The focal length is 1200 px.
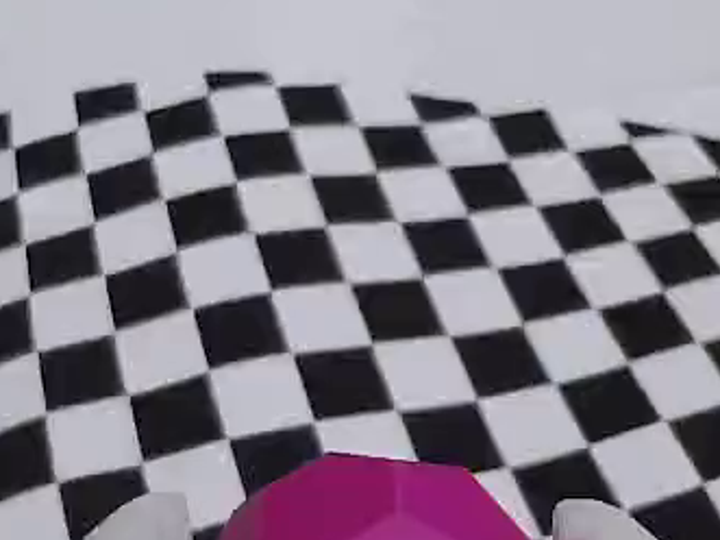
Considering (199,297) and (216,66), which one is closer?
(199,297)

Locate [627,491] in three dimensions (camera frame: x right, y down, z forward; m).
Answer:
(0.060, 0.049, 0.260)

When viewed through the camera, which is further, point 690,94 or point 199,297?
point 690,94

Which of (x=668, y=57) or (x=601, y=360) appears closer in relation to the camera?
(x=601, y=360)

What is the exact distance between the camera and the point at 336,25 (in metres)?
0.388

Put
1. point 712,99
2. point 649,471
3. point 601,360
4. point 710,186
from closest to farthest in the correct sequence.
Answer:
point 649,471 → point 601,360 → point 710,186 → point 712,99

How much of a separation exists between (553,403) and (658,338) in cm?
3.6

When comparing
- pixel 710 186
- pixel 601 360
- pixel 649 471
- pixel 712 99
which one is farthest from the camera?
pixel 712 99

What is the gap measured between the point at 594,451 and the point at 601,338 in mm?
36

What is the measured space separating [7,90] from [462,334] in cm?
17.2

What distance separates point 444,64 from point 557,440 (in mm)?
147

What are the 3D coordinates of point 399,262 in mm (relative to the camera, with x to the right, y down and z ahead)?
(10, -2, 310)

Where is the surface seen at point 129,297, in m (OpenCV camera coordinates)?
(-0.058, 0.006, 0.297)

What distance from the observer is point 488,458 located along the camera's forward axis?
0.268 metres

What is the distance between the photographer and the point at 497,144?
34.8cm

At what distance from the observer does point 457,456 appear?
268mm

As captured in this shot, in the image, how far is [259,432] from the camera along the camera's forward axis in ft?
0.878

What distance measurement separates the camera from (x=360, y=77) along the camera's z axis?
36.8 centimetres

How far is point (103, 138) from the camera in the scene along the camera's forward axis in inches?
13.46

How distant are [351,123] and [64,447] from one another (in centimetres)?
13.5

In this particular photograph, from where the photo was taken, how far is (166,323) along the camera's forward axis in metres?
0.291

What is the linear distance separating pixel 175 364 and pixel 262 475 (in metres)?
0.039

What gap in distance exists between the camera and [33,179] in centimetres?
33.2
